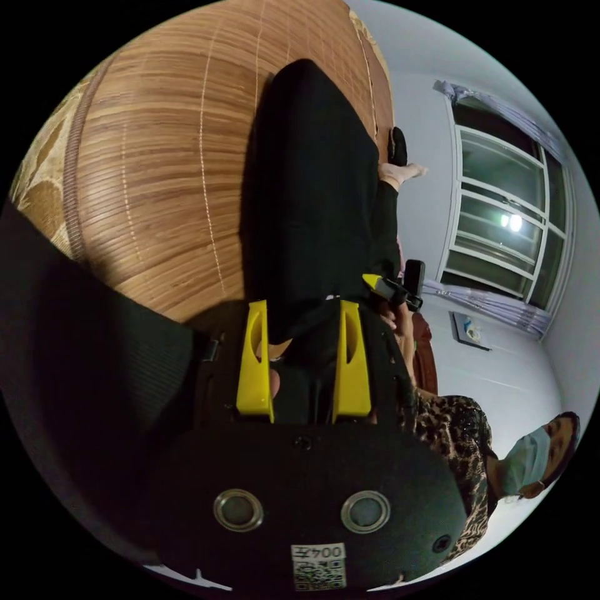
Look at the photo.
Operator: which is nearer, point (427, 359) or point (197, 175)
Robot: point (197, 175)
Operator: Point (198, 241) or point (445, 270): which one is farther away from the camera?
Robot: point (445, 270)
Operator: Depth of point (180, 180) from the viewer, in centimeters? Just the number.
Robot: 11.1
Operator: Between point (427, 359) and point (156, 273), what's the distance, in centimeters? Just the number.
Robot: 194.0
